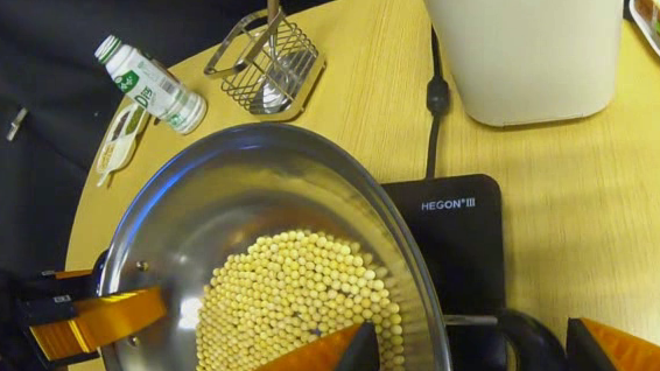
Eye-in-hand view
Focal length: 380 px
Seen from the camera, the pot @ (x=244, y=193) lies at a depth of 10.5 inches.
Taking depth into account, the pot @ (x=244, y=193) and pixel (x=174, y=172) are 2.3 inches apart.
distance from the white toaster @ (x=518, y=7) to the cooktop @ (x=453, y=230) is roughly 5.8 inches
Measured point to point, pixel (x=644, y=214) and pixel (x=160, y=42) are 35.4 inches apart.
Weighing the cooktop @ (x=453, y=230) against the white toaster @ (x=518, y=7) for camera distance, the nearer is the white toaster.
